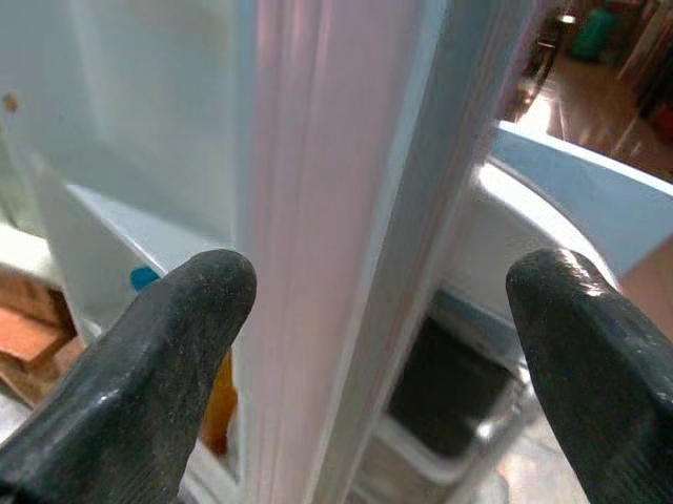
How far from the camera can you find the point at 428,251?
9.09 inches

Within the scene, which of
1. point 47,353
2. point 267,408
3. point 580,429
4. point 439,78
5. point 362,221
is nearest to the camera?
point 580,429

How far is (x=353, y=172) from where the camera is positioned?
18.9 centimetres

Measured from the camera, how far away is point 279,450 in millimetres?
333

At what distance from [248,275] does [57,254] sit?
0.475m

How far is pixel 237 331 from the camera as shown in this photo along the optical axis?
0.102 metres

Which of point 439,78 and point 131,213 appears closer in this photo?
point 439,78

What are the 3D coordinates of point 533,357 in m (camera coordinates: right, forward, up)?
(0.043, 0.092, -0.024)

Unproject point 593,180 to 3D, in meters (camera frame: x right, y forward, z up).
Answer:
(0.363, 0.588, 0.097)

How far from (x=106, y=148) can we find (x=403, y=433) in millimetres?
463

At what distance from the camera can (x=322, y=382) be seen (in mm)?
296

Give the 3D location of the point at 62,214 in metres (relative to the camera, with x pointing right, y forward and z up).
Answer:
(-0.296, 0.453, 0.037)

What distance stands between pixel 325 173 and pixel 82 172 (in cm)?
33.8

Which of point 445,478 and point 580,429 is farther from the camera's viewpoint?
point 445,478

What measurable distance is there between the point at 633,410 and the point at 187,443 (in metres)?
0.073

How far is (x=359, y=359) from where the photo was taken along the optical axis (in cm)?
28.7

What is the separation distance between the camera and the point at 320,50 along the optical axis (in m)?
0.152

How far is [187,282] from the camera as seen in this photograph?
0.080 m

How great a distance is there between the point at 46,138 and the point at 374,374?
1.249ft

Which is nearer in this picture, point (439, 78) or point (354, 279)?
point (439, 78)

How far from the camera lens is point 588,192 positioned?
1.966 ft

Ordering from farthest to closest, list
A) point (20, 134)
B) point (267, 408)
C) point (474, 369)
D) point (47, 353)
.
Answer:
point (47, 353) → point (474, 369) → point (20, 134) → point (267, 408)
